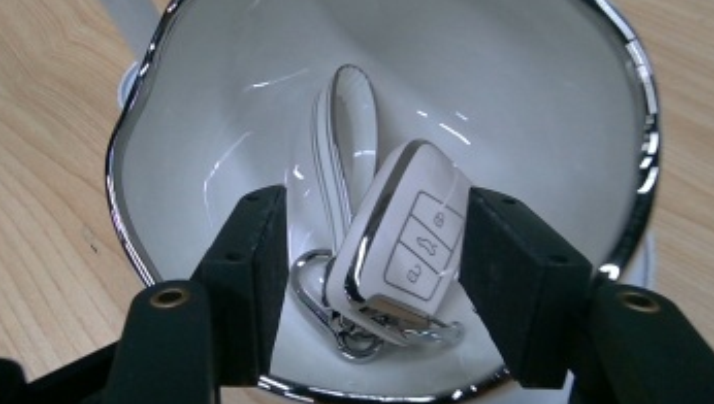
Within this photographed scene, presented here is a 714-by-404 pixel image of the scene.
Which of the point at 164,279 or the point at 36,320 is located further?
the point at 36,320

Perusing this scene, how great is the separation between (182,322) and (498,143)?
11.3 centimetres

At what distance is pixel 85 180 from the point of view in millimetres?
220

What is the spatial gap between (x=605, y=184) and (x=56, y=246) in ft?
0.731

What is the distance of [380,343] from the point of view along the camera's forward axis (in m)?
0.141

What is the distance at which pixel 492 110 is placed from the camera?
0.142 m

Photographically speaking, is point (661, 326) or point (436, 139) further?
point (436, 139)

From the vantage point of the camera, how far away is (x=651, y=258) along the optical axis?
0.542 ft

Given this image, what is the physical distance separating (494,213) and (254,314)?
0.163ft

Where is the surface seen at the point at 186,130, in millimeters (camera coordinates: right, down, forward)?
(-52, -22, 135)

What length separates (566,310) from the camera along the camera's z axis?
0.075m

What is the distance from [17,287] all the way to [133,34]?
0.412ft

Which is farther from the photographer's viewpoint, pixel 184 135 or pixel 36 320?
pixel 36 320

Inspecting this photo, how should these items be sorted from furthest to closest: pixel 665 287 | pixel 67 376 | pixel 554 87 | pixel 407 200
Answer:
pixel 665 287 > pixel 407 200 > pixel 554 87 > pixel 67 376

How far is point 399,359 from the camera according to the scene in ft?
0.444

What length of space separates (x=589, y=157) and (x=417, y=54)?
0.214 feet

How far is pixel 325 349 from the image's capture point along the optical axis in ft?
0.465

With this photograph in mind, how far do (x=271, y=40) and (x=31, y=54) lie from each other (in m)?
0.217

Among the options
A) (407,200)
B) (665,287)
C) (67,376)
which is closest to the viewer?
(67,376)

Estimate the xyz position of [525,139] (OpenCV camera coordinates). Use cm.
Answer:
(5.0, -1.9, 13.5)

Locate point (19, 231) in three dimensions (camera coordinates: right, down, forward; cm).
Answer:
(-16.4, 1.4, 21.0)

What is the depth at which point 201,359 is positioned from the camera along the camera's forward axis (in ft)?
0.185

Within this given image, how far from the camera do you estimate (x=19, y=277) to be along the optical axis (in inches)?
7.80
